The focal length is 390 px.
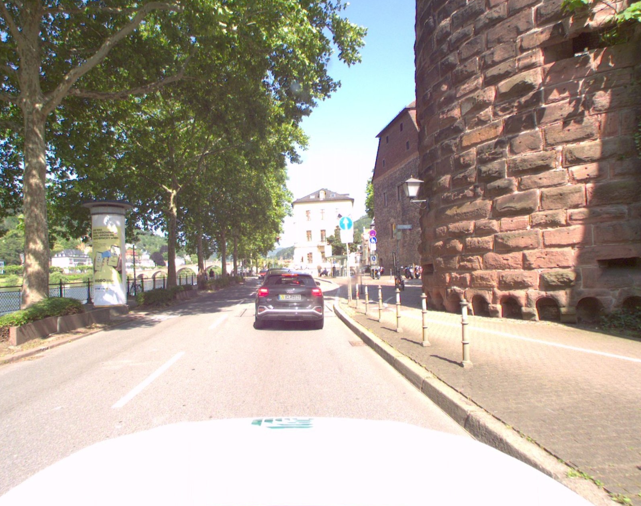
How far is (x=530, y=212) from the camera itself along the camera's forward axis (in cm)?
917

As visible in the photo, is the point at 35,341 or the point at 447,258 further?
the point at 447,258

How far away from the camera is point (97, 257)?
45.0 ft

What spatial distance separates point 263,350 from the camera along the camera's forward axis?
24.0 feet

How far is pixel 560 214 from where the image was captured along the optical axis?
881 centimetres

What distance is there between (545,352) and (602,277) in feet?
12.1

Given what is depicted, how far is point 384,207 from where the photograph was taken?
5699 centimetres

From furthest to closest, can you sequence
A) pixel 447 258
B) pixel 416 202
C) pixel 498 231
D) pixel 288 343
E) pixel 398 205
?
pixel 398 205 → pixel 416 202 → pixel 447 258 → pixel 498 231 → pixel 288 343

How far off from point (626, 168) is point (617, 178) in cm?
21

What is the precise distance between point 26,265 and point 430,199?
11305 mm

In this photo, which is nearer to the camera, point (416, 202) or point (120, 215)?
point (416, 202)

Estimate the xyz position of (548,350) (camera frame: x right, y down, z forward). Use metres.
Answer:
(3.27, 1.43, 6.03)

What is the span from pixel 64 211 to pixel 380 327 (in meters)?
18.9

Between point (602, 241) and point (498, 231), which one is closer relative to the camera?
point (602, 241)

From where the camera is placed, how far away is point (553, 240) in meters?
8.85

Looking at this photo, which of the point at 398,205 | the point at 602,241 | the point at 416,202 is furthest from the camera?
the point at 398,205

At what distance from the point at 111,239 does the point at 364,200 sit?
70.0m

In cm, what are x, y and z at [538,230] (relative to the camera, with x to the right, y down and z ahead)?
(463, -47, 905)

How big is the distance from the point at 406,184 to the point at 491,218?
103 inches

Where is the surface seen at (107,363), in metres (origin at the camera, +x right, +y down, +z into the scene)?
(-3.80, 1.93, 6.42)

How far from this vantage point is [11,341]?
7650mm

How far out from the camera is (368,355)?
7.04 m

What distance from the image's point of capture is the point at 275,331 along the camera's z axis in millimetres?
9461
